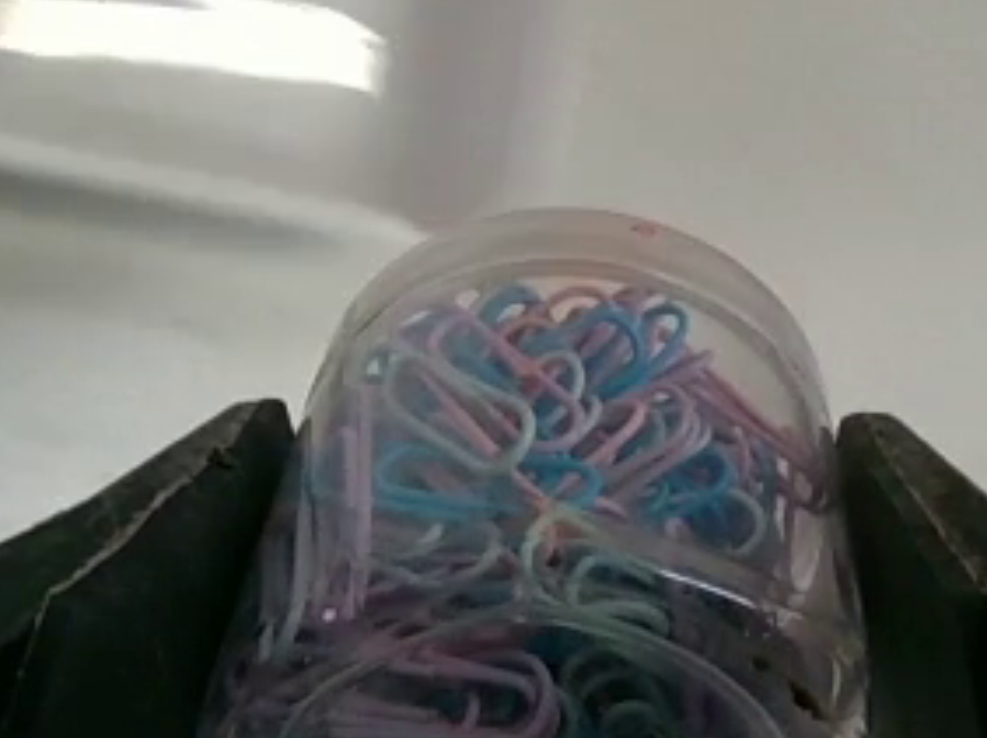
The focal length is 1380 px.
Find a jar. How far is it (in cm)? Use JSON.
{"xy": [540, 708], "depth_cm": 10.6}
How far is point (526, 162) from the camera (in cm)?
28.7
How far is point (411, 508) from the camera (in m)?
0.115
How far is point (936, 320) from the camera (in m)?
0.359
